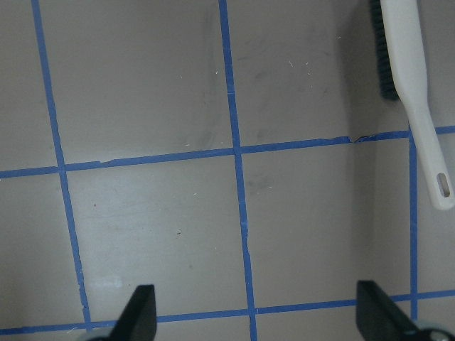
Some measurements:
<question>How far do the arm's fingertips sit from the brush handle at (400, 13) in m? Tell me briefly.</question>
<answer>About 0.367 meters straight-line.</answer>
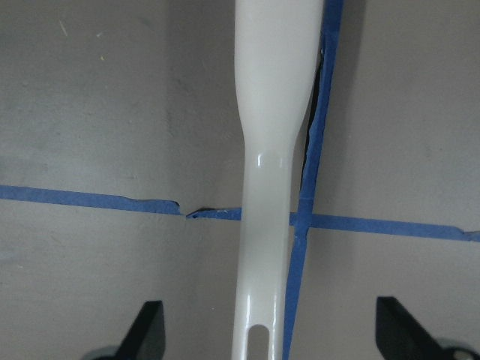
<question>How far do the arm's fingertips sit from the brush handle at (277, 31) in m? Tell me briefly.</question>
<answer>About 0.124 meters straight-line.</answer>
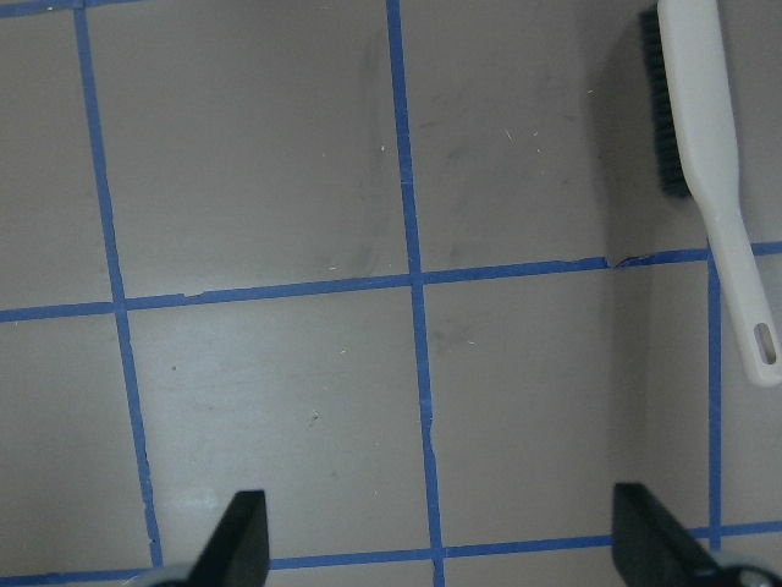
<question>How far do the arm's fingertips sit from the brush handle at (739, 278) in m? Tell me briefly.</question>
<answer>About 0.317 meters straight-line.</answer>
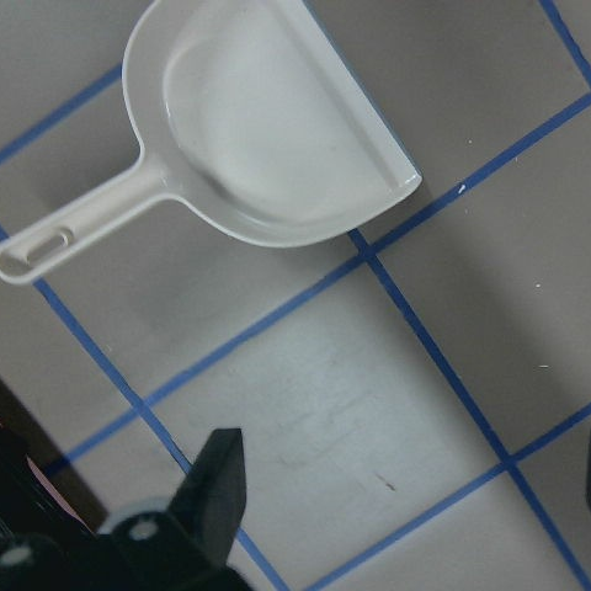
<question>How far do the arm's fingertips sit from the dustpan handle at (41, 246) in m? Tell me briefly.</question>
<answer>About 0.348 meters straight-line.</answer>
